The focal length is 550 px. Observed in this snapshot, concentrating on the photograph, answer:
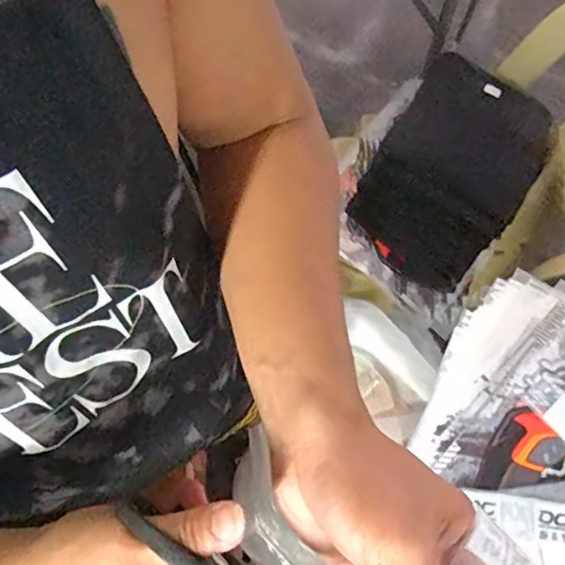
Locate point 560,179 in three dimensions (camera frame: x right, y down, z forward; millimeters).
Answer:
(489, -181, 945)

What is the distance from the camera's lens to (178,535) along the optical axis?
0.819ft

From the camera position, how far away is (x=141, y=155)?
0.22 m

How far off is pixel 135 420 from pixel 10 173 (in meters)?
0.22

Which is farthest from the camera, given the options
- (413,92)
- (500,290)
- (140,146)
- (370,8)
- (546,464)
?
(370,8)

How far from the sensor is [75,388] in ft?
0.97

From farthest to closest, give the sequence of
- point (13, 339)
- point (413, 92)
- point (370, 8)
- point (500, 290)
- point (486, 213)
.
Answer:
point (370, 8), point (413, 92), point (486, 213), point (500, 290), point (13, 339)

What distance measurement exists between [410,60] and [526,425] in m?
1.36

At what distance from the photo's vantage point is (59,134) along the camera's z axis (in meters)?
0.19

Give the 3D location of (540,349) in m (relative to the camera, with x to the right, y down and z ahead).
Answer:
(0.278, 0.072, 0.585)

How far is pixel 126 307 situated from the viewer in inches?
10.76

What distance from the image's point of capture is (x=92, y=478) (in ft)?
1.24

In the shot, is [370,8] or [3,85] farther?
[370,8]

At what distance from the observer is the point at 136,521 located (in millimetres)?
254

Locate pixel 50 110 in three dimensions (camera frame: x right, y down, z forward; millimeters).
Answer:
(-78, -58, 185)

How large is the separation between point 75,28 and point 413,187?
773 millimetres

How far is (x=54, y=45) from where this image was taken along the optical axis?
6.98 inches

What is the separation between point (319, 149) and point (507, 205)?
1.915ft

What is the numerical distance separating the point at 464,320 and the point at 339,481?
411 mm

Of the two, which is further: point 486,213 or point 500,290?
point 486,213

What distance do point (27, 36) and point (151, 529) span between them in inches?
8.05

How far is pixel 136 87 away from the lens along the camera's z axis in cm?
20.3

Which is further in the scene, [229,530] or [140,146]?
[229,530]
